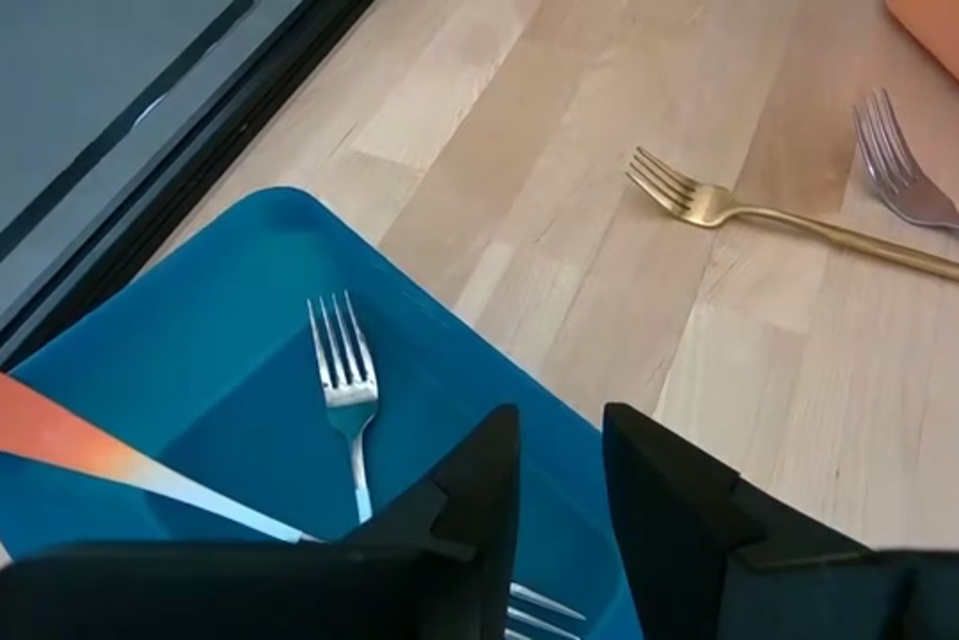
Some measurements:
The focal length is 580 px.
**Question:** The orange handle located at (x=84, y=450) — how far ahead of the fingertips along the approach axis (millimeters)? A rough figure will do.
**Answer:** 50 mm

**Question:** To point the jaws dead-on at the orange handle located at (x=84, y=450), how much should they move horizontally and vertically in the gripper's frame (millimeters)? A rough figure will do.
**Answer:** 136 mm to the left; 38 mm down

